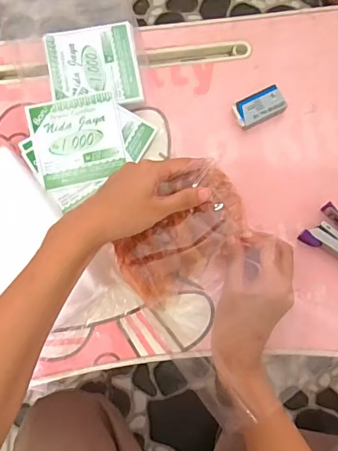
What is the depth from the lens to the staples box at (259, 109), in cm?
45.2
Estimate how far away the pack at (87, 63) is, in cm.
45.3
